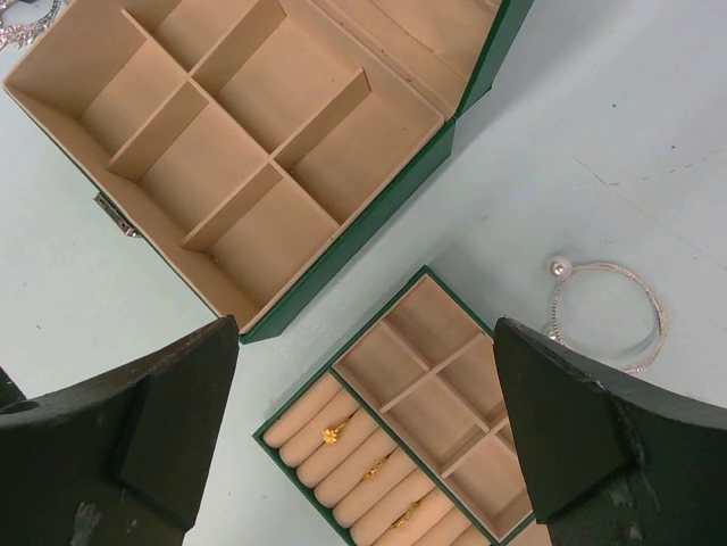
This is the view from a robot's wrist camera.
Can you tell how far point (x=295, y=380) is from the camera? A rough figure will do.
Relative to the camera, point (x=295, y=380) sits at a depth of 12 inches.
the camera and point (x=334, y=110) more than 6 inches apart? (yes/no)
yes
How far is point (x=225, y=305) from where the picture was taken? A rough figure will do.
The depth of point (x=225, y=305) is 10 inches.
